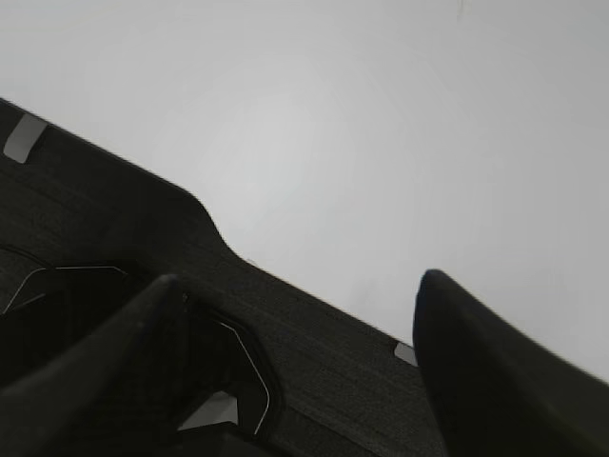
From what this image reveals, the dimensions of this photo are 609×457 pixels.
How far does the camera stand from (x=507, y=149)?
1.021 feet

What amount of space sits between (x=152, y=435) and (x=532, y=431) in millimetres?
74

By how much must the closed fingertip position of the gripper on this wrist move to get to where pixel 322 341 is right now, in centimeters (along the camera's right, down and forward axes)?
(3.2, 23.4, 80.9)

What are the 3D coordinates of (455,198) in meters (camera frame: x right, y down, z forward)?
(0.097, -0.008, 0.304)

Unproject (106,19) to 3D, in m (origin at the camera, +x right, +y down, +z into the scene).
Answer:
(-0.144, -0.137, 0.338)

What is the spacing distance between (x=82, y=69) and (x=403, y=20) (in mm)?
229

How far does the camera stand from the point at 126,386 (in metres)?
0.085

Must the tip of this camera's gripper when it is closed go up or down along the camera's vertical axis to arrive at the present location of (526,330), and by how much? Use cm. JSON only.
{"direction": "down", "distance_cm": 4.7}

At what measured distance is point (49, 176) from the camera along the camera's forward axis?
993 mm

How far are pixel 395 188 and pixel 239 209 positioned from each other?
10.3 cm

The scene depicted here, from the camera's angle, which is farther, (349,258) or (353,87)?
(353,87)

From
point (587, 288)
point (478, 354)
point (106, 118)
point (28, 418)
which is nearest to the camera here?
point (28, 418)

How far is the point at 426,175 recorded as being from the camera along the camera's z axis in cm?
30.7

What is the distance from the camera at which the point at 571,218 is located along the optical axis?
0.983 feet

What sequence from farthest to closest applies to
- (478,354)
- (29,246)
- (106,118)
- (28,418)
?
(29,246), (106,118), (478,354), (28,418)

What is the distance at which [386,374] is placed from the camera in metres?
0.916

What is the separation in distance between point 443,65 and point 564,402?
0.296 m

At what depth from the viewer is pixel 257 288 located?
950 mm

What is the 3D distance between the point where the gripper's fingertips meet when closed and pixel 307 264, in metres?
0.174

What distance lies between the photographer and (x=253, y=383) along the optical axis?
2.544 ft

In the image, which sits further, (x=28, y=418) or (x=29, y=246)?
(x=29, y=246)

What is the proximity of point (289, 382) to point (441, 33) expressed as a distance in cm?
75.1

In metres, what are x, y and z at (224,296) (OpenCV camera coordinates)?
(-0.166, 0.173, 0.945)

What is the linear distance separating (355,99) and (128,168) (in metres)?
0.793

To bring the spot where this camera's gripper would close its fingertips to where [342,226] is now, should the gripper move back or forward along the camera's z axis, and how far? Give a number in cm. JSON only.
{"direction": "forward", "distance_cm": 17.9}

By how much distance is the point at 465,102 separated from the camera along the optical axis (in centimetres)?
32.0

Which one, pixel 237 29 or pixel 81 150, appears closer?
pixel 237 29
